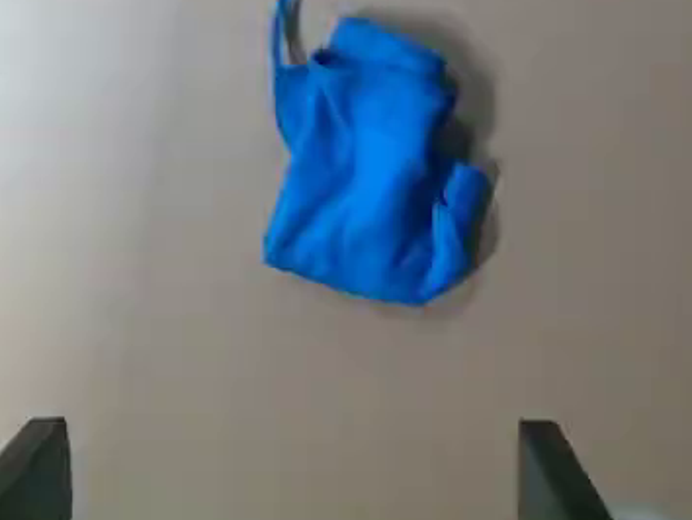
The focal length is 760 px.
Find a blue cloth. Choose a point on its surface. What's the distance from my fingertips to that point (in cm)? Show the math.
Where the fingertips would meet: pixel (299, 427), depth ≈ 15.6 cm
Blue cloth: pixel (374, 216), depth ≈ 38.3 cm
Forward = object depth − fingertip depth = 38.3 − 15.6 = 22.7 cm
Right of the fingertips ≈ 2.5 cm
Down from the fingertips ≈ -2.7 cm
Distance = √(forward² + right² + down²) = √(22.7² + 2.5² + (-2.7)²) = 23.0 cm
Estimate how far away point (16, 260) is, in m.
0.458
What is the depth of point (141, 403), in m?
0.483
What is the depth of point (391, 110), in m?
0.366
